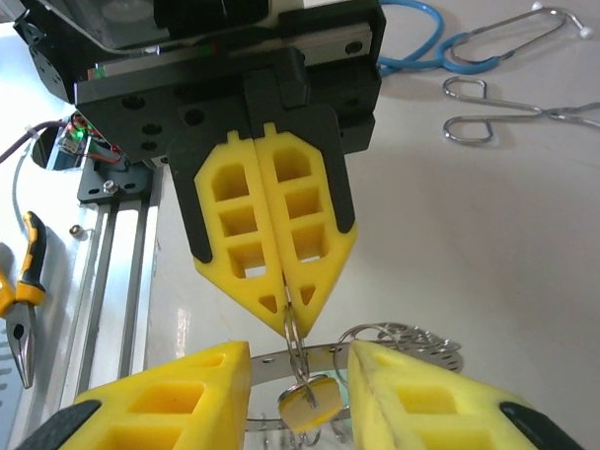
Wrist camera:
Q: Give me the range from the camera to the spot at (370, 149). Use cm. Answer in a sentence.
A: The spot at (370, 149) has a depth from the camera of 38 cm.
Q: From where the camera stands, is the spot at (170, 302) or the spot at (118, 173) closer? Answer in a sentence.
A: When the spot at (170, 302) and the spot at (118, 173) are compared by distance to the camera, the closer is the spot at (170, 302).
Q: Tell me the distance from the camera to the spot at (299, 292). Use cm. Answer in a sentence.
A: The camera depth at the spot at (299, 292) is 12 cm.
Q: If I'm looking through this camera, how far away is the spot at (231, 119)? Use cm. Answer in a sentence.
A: The spot at (231, 119) lies at roughly 12 cm from the camera.
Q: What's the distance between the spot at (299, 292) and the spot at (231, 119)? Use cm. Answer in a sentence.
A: Taking depth into account, the spot at (299, 292) and the spot at (231, 119) are 6 cm apart.
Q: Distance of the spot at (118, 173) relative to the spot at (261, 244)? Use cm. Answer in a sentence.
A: The actual distance between the spot at (261, 244) and the spot at (118, 173) is close to 32 cm.
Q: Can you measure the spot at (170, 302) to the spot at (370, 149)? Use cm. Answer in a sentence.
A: The estimated distance from the spot at (370, 149) to the spot at (170, 302) is 23 cm.
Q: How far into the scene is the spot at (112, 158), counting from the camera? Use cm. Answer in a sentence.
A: In this image, the depth of the spot at (112, 158) is roughly 38 cm.
